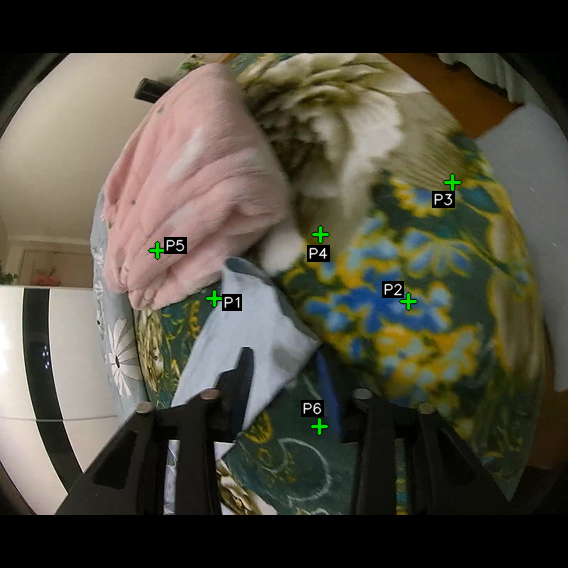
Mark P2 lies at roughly 3 in from the camera.
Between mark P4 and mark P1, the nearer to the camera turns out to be mark P4.
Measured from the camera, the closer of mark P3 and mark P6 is mark P3.
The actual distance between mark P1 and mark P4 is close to 4 in.
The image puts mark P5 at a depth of 5 in.
